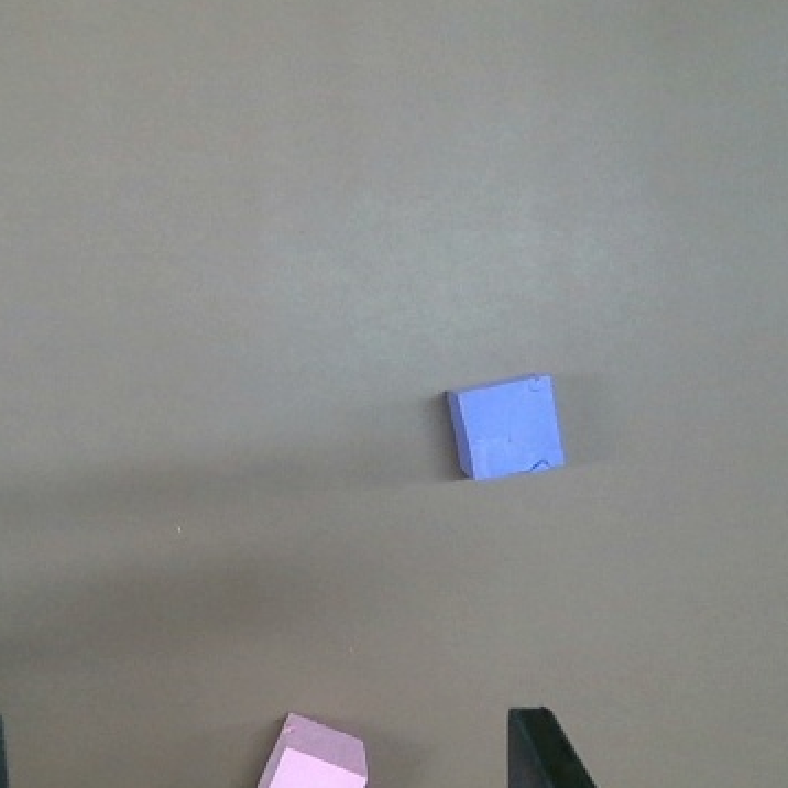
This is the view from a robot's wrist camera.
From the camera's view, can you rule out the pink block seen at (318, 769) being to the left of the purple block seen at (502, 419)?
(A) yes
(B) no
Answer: (B) no
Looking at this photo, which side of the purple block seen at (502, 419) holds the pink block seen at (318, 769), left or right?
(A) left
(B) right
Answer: (A) left
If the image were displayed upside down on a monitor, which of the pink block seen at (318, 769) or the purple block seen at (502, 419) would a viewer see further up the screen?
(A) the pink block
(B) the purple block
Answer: (A) the pink block
